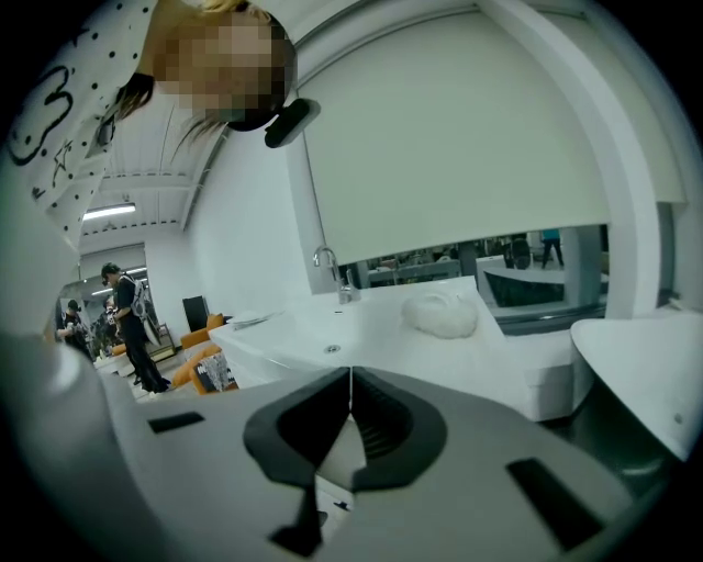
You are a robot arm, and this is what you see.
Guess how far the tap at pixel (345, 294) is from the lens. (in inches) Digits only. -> 27.8
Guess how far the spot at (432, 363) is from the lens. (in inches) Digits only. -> 8.9
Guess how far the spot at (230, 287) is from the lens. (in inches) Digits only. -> 61.4
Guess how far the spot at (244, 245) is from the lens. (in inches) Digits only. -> 47.8
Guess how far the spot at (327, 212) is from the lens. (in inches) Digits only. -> 37.5
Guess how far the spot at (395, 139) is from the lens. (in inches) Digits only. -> 26.2
